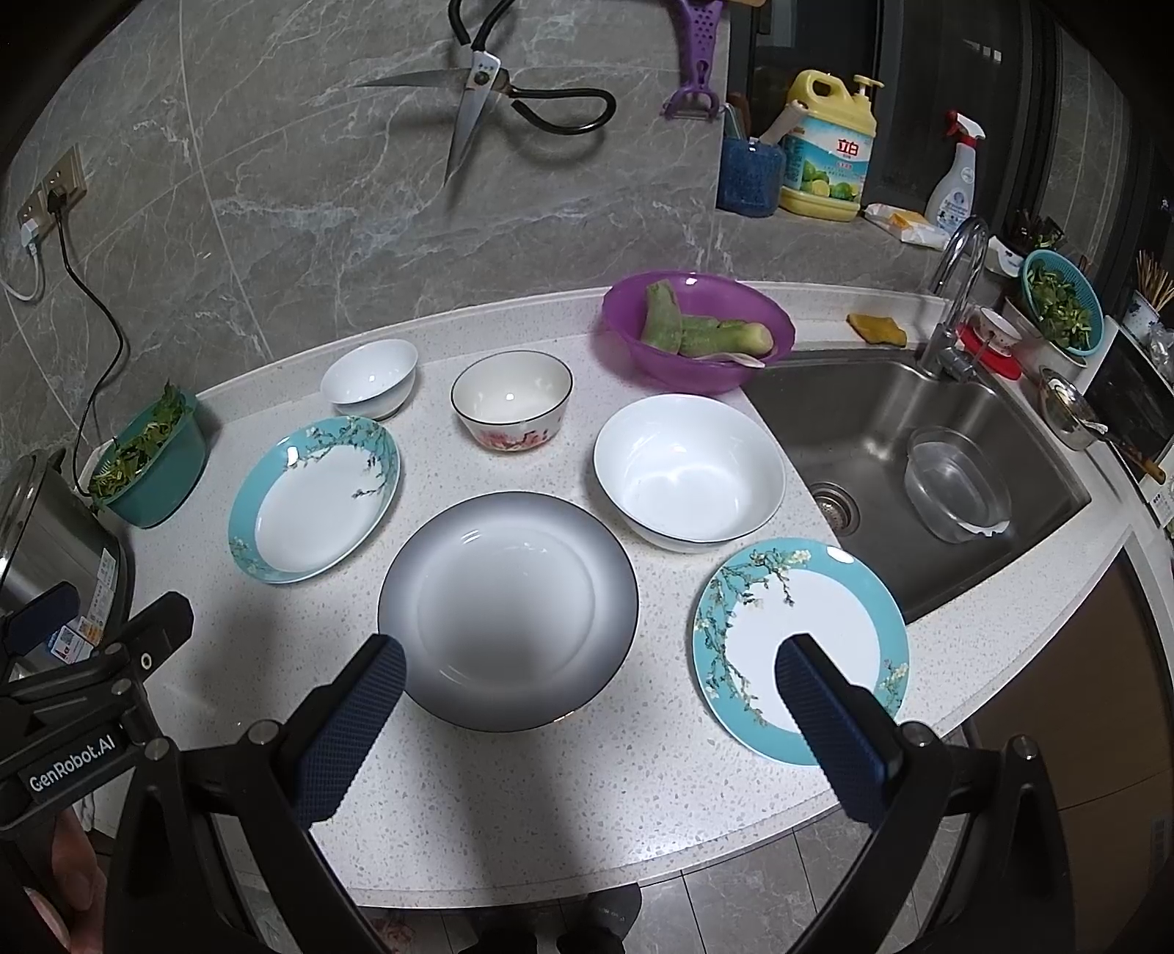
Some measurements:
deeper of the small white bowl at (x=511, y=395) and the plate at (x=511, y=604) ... small white bowl
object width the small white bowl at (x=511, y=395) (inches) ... 4.5
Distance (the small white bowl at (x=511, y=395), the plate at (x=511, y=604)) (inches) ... 9.4
